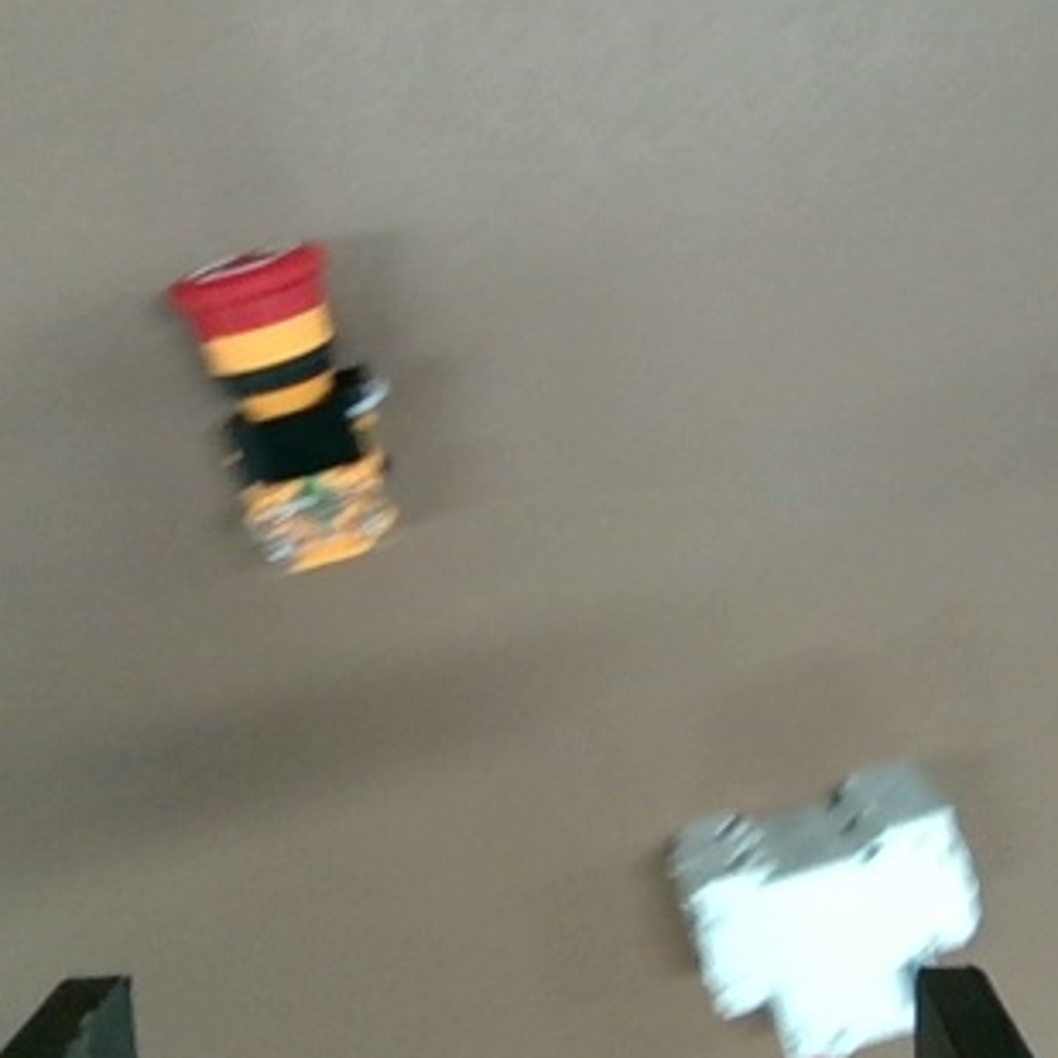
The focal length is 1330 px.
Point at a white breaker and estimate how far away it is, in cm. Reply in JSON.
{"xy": [830, 905], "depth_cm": 37.0}
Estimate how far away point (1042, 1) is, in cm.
34.9
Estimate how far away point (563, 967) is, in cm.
40.6
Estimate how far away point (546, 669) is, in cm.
38.0
